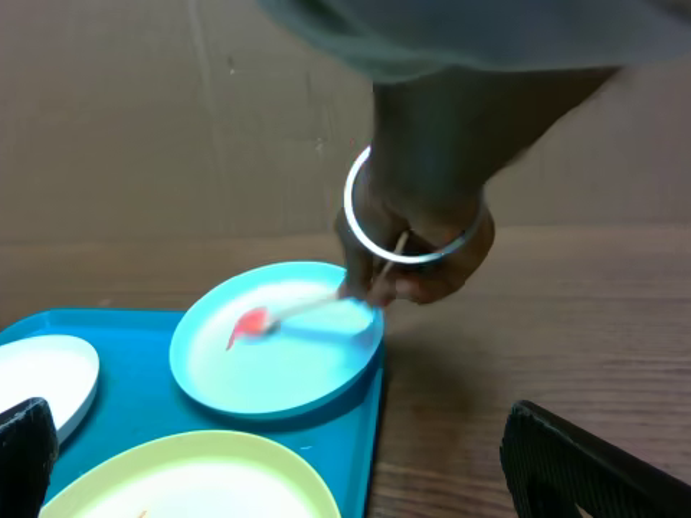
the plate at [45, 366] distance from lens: 440 mm
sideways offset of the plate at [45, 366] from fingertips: left by 221 mm
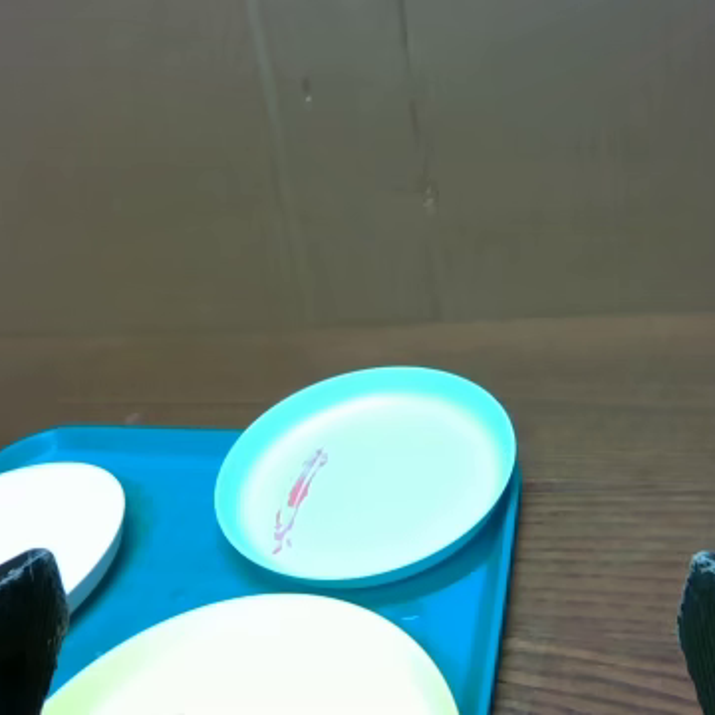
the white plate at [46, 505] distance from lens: 441 mm
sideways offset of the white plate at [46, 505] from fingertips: left by 224 mm
